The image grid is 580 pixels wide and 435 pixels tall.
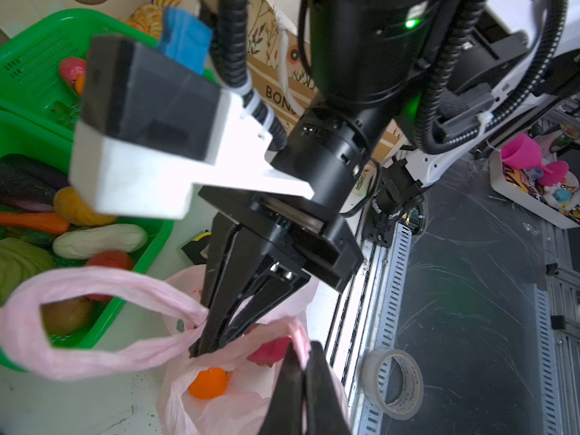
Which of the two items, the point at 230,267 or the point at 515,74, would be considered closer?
the point at 230,267

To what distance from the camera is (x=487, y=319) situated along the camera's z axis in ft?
1.69

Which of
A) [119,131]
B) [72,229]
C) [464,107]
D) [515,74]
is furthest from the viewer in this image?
[72,229]

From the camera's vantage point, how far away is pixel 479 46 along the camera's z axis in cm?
15.2

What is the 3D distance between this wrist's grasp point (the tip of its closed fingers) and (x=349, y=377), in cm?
42.2

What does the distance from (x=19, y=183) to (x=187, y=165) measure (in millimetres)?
521

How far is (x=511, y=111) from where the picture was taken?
16.9 centimetres

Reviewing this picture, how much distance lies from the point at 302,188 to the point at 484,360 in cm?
60.9

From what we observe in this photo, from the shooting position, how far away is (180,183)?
0.08 meters

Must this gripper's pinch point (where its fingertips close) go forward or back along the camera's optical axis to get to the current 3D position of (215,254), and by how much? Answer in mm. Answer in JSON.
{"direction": "forward", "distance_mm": 50}

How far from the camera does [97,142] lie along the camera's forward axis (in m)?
0.06

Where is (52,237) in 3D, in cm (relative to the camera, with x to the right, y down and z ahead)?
(-40.0, 3.2, 43.9)

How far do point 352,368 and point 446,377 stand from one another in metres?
0.20

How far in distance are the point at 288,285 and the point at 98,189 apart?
117 mm

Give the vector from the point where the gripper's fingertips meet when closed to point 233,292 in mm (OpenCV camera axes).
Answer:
(-35, -14, 37)

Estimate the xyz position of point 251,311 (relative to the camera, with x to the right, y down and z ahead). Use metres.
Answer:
(-0.024, 0.056, 0.157)

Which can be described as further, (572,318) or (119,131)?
(572,318)

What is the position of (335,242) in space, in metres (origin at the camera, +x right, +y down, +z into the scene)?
(0.022, 0.011, 0.116)

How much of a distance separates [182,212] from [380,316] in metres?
0.50

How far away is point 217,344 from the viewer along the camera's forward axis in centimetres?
14.4

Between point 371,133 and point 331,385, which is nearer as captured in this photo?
point 331,385

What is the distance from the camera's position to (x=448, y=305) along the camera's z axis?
513 mm

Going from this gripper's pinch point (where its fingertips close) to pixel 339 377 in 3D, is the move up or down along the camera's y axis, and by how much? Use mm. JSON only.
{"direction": "down", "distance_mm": 221}

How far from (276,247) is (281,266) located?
0.061ft

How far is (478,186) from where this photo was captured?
2.138 feet

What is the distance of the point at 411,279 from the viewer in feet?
1.71

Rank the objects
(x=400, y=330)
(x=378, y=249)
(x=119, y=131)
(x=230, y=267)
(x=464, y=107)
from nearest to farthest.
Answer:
1. (x=119, y=131)
2. (x=230, y=267)
3. (x=464, y=107)
4. (x=400, y=330)
5. (x=378, y=249)
